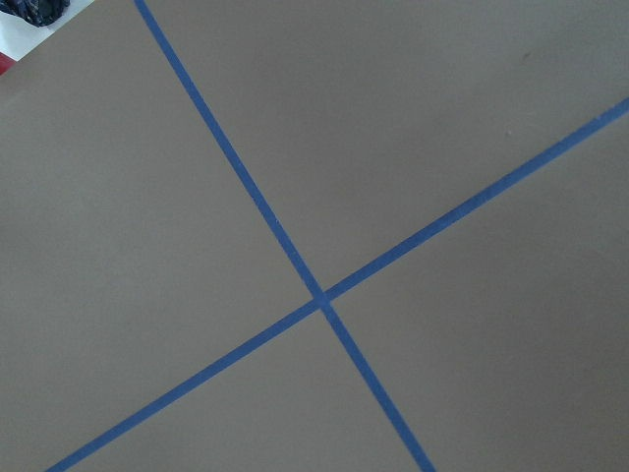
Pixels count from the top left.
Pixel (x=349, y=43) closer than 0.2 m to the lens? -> No.
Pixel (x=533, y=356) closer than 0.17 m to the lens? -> No.
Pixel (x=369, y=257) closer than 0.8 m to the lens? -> Yes.
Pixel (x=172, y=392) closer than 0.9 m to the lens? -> Yes.
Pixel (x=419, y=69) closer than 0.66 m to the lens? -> Yes.
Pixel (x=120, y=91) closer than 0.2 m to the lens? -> No.
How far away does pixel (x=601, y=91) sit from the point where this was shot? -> 0.346 m.
